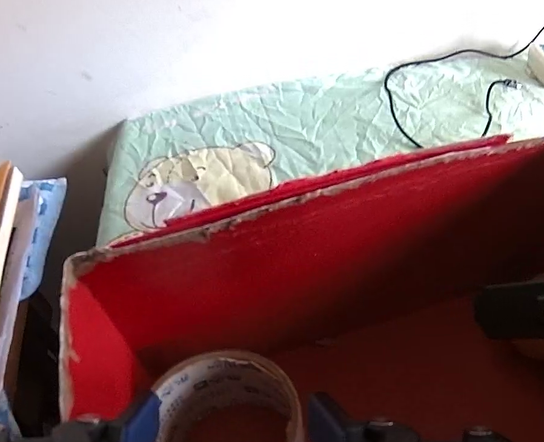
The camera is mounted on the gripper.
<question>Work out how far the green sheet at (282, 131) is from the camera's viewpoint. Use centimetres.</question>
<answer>47.9 centimetres</answer>
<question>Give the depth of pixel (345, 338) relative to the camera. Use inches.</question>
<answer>10.8 inches</answer>
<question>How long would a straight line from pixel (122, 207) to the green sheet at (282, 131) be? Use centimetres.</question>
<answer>18.4 centimetres</answer>
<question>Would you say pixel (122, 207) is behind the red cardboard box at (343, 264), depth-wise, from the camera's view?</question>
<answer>Yep</answer>
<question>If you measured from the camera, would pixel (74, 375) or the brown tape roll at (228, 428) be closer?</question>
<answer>Pixel (74, 375)</answer>
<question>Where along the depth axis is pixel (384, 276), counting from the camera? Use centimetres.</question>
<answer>25.1 centimetres</answer>
